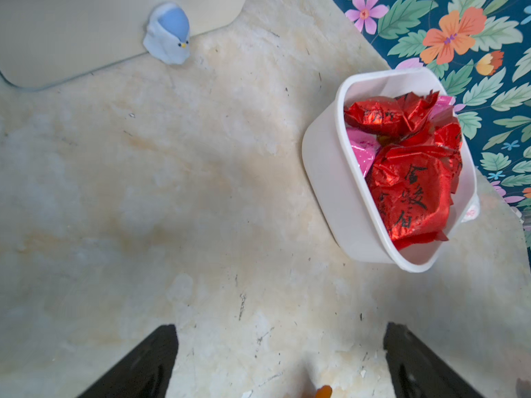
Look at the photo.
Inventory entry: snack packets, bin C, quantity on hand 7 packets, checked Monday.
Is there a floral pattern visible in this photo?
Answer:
Yes, there is.
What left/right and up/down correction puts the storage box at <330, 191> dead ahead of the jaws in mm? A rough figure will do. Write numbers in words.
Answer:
Thirty-eight millimetres to the right, seven millimetres up
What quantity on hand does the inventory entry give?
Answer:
7 packets
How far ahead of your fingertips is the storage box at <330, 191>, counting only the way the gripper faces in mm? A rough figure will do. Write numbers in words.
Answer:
One hundred twenty-three millimetres
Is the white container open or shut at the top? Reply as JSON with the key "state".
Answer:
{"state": "open"}
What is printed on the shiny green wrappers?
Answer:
The wrappers are red, with dark writing.
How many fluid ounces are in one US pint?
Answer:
16 fluid ounces
